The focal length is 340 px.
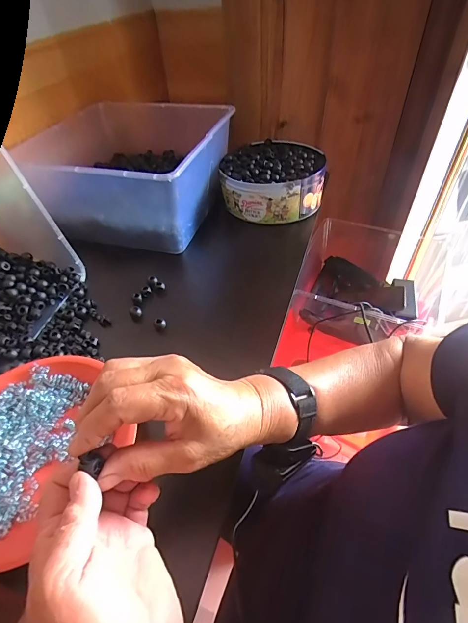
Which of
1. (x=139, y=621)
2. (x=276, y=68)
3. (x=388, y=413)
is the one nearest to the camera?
(x=139, y=621)

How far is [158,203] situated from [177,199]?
28mm

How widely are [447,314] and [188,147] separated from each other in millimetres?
980

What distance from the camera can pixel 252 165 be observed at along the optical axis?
0.604 m

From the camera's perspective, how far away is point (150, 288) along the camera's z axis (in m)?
0.497

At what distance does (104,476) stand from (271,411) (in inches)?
5.08

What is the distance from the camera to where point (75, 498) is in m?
0.197

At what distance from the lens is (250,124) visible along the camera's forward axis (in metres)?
0.819

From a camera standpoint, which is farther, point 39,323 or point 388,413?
point 39,323

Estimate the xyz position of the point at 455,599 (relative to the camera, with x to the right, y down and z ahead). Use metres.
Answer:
(0.093, 0.121, 0.142)

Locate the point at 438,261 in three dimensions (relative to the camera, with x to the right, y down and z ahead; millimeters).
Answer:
(493, -120, 816)

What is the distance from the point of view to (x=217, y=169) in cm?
61.6

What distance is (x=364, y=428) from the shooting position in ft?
1.121

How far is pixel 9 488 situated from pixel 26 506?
0.96 inches

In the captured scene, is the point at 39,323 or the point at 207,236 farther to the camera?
the point at 207,236

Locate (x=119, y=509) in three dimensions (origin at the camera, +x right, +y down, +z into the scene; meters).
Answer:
(-0.081, 0.141, 0.243)

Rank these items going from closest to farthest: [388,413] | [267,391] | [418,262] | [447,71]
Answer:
[267,391] < [388,413] < [447,71] < [418,262]

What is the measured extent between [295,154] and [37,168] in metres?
0.430

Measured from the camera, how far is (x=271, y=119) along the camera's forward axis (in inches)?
29.54

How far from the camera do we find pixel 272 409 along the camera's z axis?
277mm

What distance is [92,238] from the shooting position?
588 millimetres

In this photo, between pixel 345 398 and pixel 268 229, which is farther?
pixel 268 229

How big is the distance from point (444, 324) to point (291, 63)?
37.62 inches
